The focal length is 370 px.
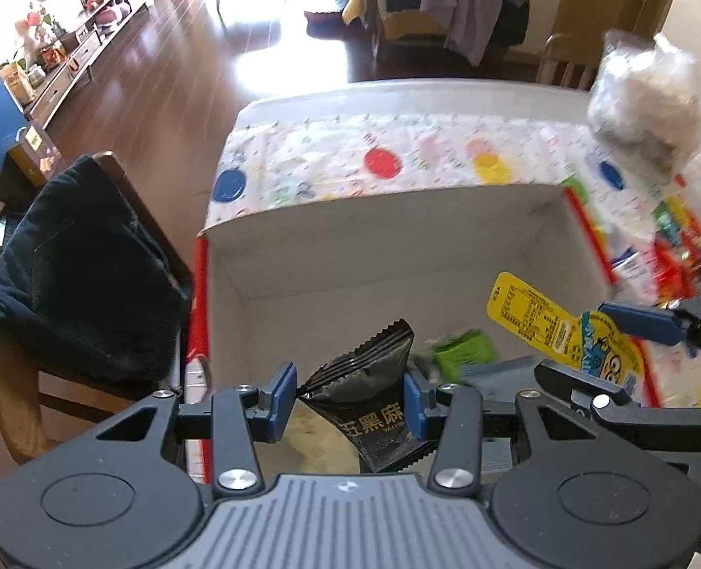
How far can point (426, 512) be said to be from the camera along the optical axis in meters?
0.05

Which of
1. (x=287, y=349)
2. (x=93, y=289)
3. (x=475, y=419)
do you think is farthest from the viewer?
(x=93, y=289)

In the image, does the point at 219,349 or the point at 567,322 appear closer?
the point at 567,322

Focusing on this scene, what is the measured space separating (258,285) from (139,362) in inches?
13.13

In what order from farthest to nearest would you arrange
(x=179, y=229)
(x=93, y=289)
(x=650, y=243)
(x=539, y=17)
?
1. (x=539, y=17)
2. (x=179, y=229)
3. (x=93, y=289)
4. (x=650, y=243)

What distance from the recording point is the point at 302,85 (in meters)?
1.72

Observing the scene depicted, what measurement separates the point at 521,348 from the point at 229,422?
0.28m

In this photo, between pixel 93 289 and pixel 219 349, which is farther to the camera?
pixel 93 289

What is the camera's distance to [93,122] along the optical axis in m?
1.72

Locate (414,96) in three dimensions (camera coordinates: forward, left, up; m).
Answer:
(0.456, -0.088, 0.257)

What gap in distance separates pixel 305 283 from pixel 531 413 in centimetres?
24.4

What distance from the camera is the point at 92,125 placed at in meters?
1.70

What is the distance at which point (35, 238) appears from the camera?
1.090 feet

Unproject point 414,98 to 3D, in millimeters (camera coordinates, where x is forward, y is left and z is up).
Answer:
(453, -87, 253)

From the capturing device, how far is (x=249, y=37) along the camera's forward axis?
6.760 feet

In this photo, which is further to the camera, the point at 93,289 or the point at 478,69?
the point at 478,69

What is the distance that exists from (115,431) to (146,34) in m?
3.64

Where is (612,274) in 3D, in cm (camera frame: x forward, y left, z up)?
(21.0, -18.2, 0.7)

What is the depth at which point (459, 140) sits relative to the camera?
413 millimetres

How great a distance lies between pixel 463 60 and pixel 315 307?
188.6 centimetres

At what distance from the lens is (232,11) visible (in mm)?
2372

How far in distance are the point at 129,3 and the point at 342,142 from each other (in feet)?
12.07

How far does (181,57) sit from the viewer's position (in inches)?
78.70
